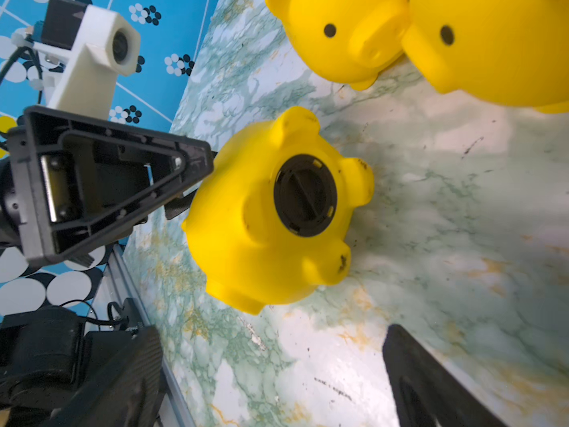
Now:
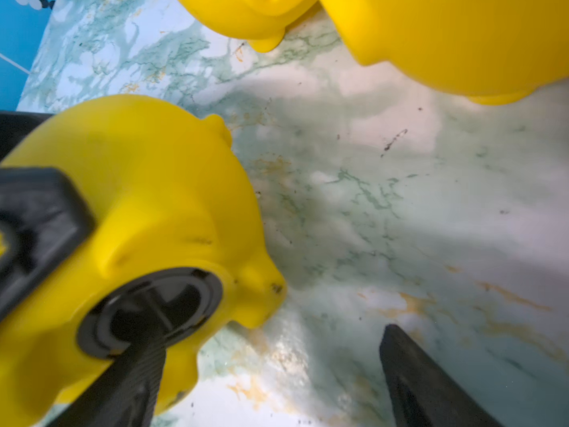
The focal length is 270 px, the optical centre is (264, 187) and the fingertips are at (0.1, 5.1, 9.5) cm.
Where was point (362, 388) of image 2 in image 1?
[451, 331]
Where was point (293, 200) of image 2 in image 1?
[388, 195]
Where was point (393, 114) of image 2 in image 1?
[471, 126]
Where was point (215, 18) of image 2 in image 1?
[330, 73]
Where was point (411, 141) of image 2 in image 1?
[487, 145]
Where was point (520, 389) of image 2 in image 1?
out of view
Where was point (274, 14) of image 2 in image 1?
[373, 66]
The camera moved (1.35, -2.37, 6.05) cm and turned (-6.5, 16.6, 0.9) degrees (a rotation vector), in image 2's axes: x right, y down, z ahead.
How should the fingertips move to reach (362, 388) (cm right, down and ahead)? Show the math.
In image 1: (451, 331)
Lens distortion: small
With the camera's turn undone = (451, 331) rotated by (6.5, -16.6, -0.9) degrees = (348, 276)
Disparity in y = 276 − 388 = -112 px
Pixels from centre = 276 − 187 = 89 px
Depth = (focal length × move down − pixels from centre × move ahead) / disparity = (270 × (-2.37) − 89 × 6.05) / (-112) = (-639.9 − 538.45) / (-112) = -1178.35 / (-112) = 10.5 cm
Right of the camera ≈ 3.8 cm
Down from the camera ≈ 7.3 cm
Offset = (right, down, depth) − fingertips = (3.8, 7.3, 10.5) − (0.1, 5.1, 9.5) = (3.7, 2.2, 1.0) cm
Would the fingertips close on that exact spot? no
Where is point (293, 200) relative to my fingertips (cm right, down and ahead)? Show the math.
In image 1: (388, 195)
Lens distortion: small
With the camera's turn undone = (388, 195) rotated by (6.5, -16.6, -0.9) degrees = (302, 164)
Disparity in y = 164 − 200 = -36 px
Pixels from centre = 164 − 187 = -23 px
Depth = (focal length × move down − pixels from centre × move ahead) / disparity = (270 × (-2.37) − (-23) × 6.05) / (-36) = (-639.9 − (-139.15)) / (-36) = -500.75 / (-36) = 13.9 cm
Right of the camera = (x − centre x) × depth / focal length = (293 − 264) × 13.9 / 270 = 1.5 cm
Down from the camera = (y − centre y) × depth / focal length = (200 − 187) × 13.9 / 270 = 0.7 cm
Offset = (right, down, depth) − fingertips = (1.5, 0.7, 13.9) − (0.1, 5.1, 9.5) = (1.4, -4.4, 4.4) cm
Would the fingertips close on that exact spot? no
